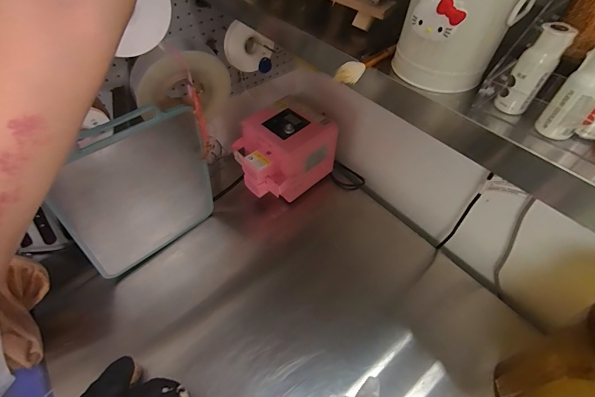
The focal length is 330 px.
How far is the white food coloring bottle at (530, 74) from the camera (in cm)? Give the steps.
Opposite edges: (564, 23), (503, 113)
True size ≈ 8.9 cm
Size in the image = √((564 − 503)² + (113 − 23)²) = 109 px
Distance = focal length × true size / size in the image = 330 × 8.9 / 109 = 26.9 cm
